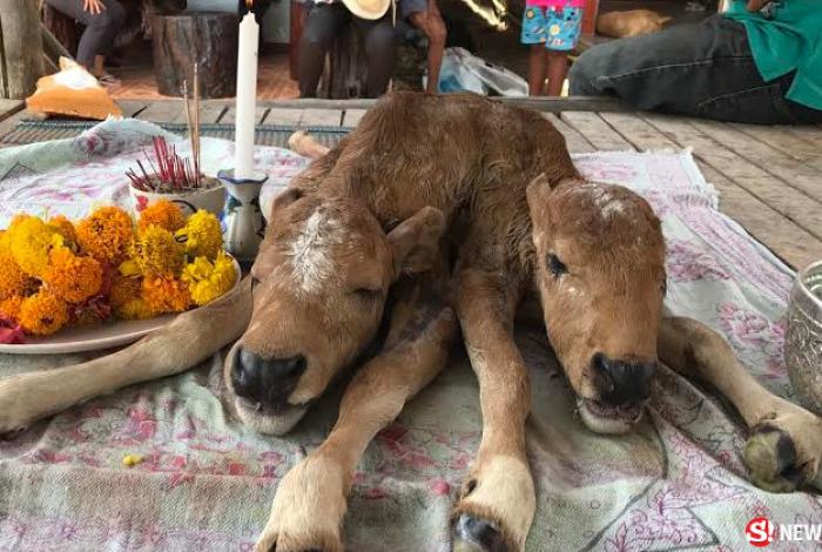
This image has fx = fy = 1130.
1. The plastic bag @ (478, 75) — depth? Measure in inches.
The plastic bag @ (478, 75) sits about 114 inches away.
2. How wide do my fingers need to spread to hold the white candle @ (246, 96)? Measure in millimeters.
It measures about 16 millimeters.
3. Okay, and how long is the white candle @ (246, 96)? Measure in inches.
It's about 7 inches long.
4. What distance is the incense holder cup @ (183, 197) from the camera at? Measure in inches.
That's 45 inches.
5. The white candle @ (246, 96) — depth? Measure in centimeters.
Around 112 centimeters.
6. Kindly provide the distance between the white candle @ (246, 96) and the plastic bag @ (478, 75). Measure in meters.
It's about 1.84 meters.
